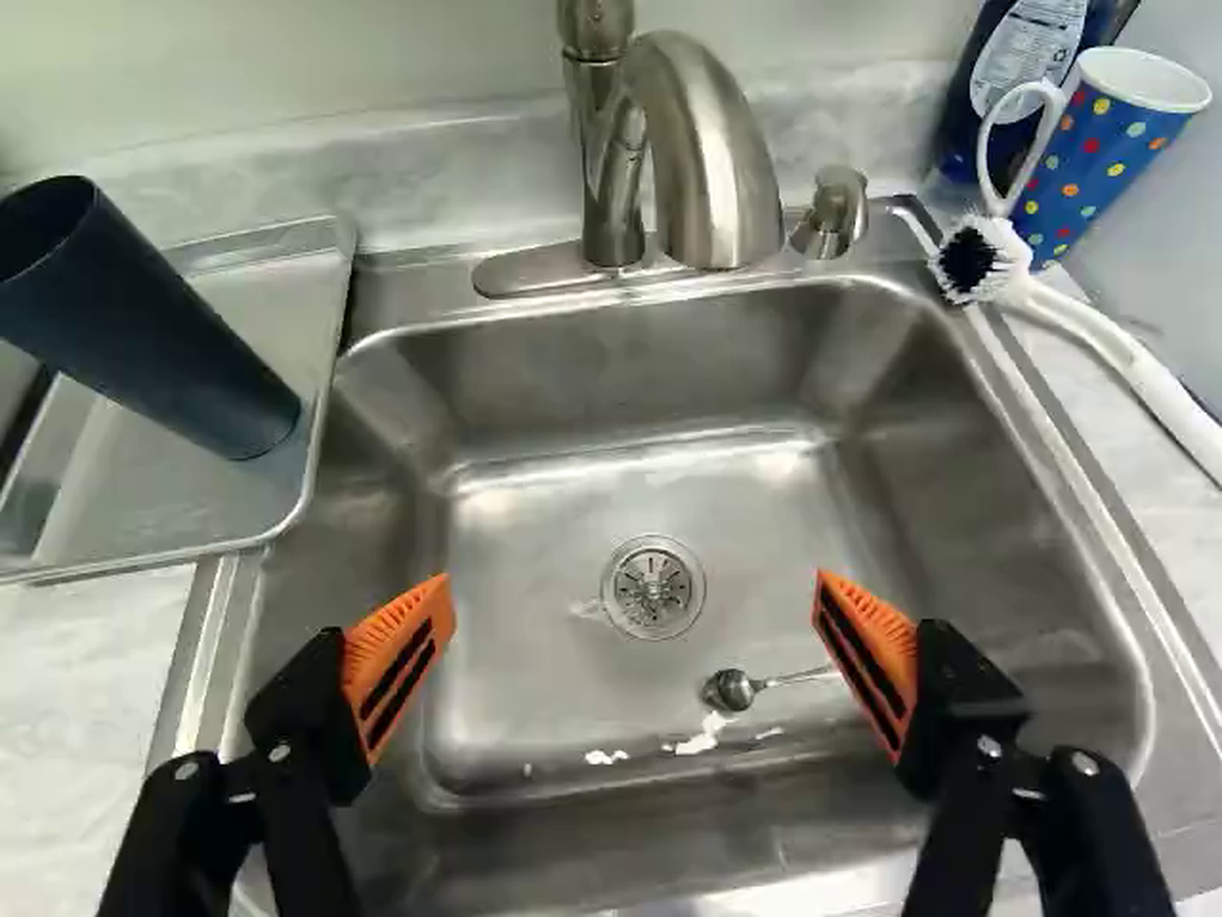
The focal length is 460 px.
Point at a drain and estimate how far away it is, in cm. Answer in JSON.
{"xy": [652, 585], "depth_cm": 49.8}
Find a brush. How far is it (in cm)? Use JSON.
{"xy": [1140, 377], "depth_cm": 34.0}
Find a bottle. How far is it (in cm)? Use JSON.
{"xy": [1035, 48], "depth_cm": 33.2}
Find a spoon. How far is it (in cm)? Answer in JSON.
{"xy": [730, 692], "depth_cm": 44.5}
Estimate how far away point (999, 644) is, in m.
0.359
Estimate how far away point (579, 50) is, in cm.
27.9
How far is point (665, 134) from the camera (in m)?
0.178
